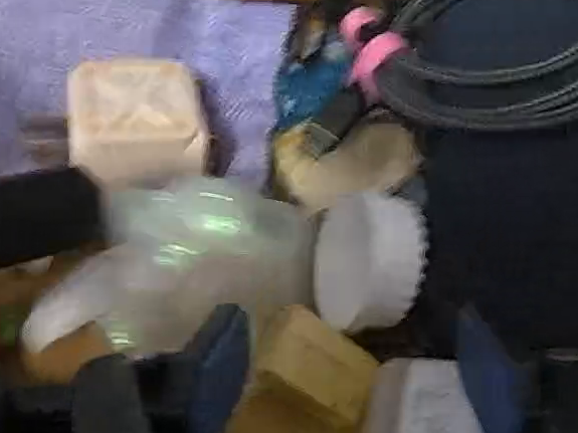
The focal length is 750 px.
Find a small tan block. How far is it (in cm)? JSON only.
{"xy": [312, 366], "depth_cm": 18.3}
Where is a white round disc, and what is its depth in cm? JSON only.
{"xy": [369, 259], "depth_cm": 19.4}
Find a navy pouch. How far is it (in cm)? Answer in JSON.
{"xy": [535, 235], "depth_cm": 19.7}
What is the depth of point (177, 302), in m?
0.178
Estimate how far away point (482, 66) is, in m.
0.231
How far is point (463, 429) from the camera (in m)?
0.154
